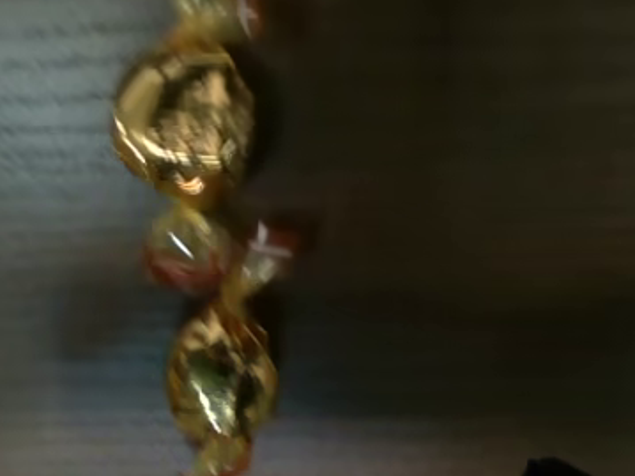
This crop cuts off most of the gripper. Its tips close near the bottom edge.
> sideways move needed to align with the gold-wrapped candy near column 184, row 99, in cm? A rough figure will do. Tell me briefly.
Should be 1 cm to the left.
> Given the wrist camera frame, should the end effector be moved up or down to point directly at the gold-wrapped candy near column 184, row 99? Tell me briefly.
Looks like up.
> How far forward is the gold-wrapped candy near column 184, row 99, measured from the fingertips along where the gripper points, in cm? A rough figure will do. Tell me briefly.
2 cm or so.
